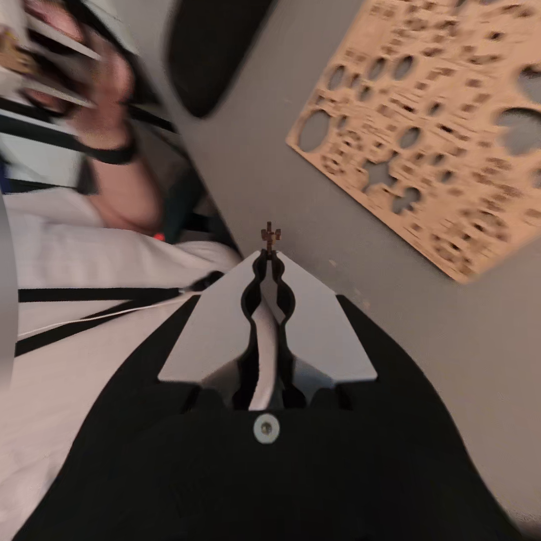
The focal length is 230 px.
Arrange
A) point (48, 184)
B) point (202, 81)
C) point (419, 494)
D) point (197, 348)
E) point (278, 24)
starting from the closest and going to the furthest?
point (419, 494) → point (197, 348) → point (278, 24) → point (202, 81) → point (48, 184)

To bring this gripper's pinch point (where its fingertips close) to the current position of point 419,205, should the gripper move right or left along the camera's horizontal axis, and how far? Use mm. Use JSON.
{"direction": "right", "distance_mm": 93}

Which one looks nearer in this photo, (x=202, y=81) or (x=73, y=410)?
(x=73, y=410)

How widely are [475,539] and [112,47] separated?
0.335 m

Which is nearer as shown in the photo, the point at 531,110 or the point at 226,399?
the point at 226,399

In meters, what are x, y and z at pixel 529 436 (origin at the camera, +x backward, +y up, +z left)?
(-0.123, -0.090, -0.140)

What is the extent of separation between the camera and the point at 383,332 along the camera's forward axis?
0.078 meters

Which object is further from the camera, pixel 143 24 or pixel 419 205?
pixel 143 24

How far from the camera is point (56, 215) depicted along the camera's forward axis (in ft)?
1.025

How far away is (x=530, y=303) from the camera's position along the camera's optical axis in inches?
4.60

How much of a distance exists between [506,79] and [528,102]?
0.016 metres

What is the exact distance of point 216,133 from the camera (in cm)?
25.4

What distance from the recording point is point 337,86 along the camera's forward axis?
0.166 metres

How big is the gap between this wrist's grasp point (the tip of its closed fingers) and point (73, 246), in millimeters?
258

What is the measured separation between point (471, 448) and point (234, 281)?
6.97 inches

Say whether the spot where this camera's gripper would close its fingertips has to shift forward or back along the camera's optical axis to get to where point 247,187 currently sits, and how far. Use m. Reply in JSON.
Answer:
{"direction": "forward", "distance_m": 0.079}

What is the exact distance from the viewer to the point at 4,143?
1.529 meters

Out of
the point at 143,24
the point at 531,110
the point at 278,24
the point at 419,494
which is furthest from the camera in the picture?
the point at 143,24

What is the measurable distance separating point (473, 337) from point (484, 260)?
4.5cm

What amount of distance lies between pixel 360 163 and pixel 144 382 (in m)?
0.172

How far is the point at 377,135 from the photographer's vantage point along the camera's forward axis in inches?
5.89

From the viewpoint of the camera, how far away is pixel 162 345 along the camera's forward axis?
2.91 inches

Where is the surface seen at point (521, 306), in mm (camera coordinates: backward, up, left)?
(-119, -19, -131)

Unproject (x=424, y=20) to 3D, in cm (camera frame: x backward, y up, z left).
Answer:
(-12.9, 14.2, -8.8)

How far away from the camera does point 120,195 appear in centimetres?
34.4

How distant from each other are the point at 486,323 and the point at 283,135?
0.649 ft

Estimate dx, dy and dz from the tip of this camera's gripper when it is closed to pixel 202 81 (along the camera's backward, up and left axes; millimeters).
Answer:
(-80, 181, 68)
